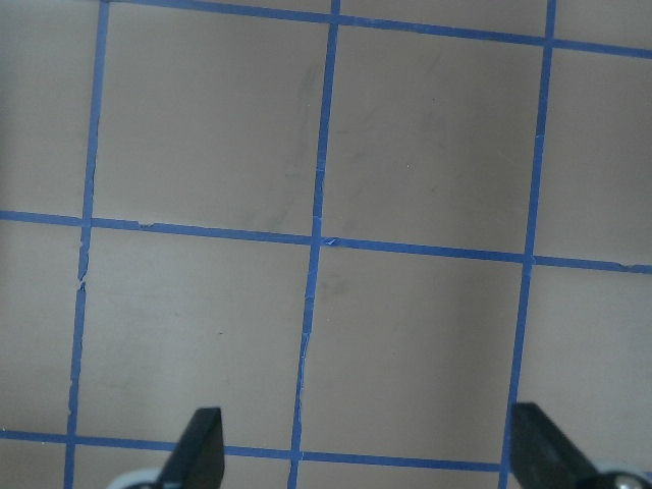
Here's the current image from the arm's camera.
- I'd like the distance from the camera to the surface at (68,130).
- 19.5 inches
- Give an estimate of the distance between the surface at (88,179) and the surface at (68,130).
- 2.1 inches
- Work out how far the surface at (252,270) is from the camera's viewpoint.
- 20.1 inches
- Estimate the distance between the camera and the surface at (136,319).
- 20.0 inches
